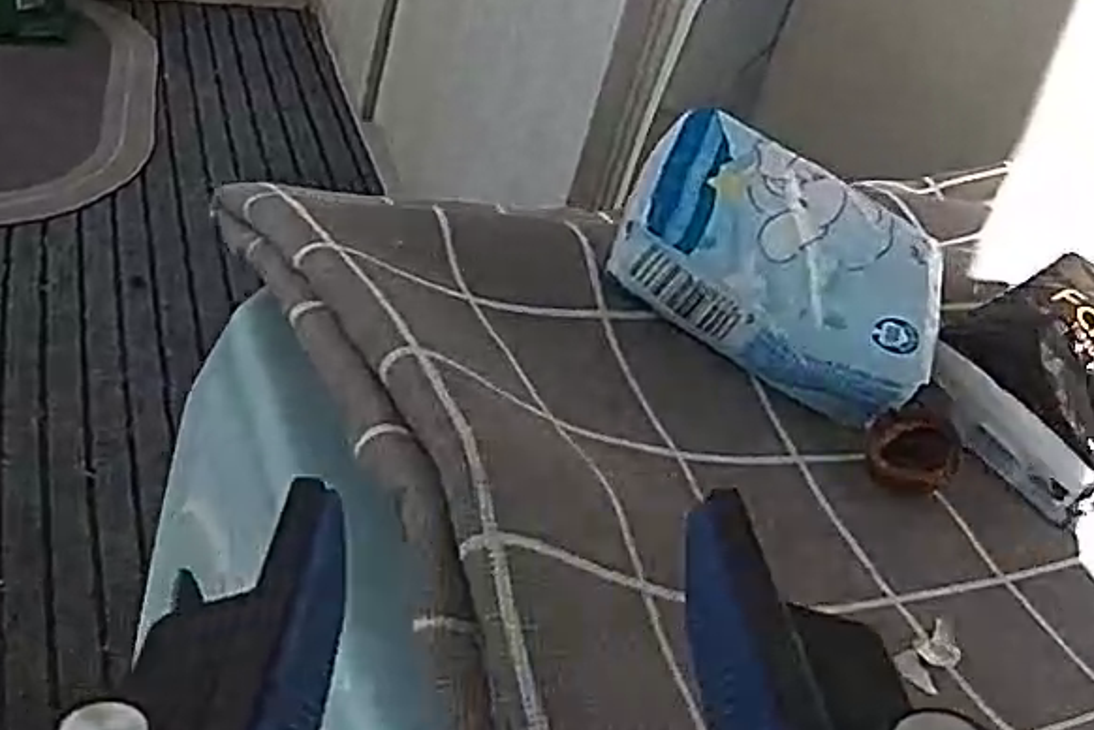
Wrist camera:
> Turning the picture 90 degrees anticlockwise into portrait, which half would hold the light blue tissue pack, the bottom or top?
top
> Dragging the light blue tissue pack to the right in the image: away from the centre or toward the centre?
away from the centre
